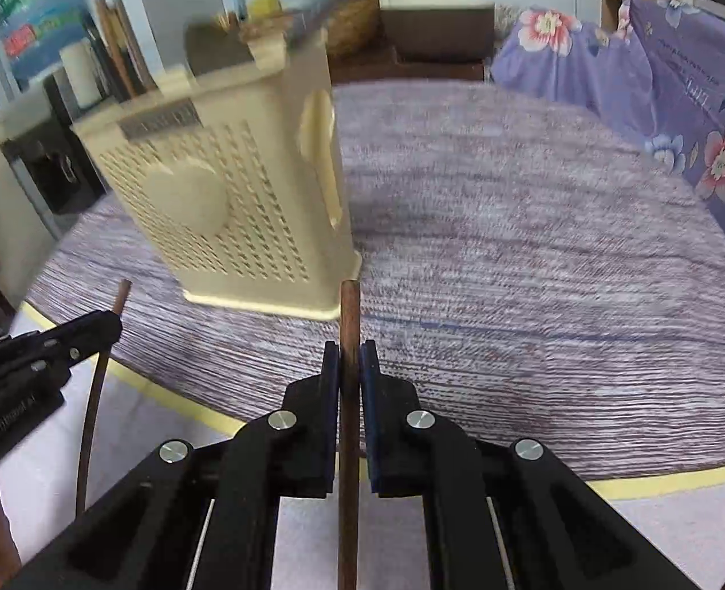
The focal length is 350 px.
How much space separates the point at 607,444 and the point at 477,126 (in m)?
0.351

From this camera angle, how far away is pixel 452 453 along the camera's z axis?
66 millimetres

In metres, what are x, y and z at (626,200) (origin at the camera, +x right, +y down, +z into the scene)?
(0.243, -0.079, 0.247)

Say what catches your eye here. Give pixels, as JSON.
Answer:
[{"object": "purple floral cloth", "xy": [692, 121]}]

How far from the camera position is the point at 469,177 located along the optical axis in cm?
29.8

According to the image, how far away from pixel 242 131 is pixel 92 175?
92.5cm

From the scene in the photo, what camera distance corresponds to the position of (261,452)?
6.6 centimetres

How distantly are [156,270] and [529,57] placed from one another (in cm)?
71.4

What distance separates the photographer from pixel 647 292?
0.185m

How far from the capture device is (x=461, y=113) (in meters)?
0.389

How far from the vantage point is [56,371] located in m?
0.097

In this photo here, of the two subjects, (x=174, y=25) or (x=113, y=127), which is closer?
(x=113, y=127)

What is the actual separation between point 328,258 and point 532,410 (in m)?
0.138

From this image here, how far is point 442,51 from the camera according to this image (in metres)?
0.553

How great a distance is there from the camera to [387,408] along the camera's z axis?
8.4 centimetres

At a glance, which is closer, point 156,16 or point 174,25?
point 156,16

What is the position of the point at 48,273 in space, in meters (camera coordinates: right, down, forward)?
(-0.398, -0.015, 0.314)

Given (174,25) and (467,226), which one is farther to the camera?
(174,25)
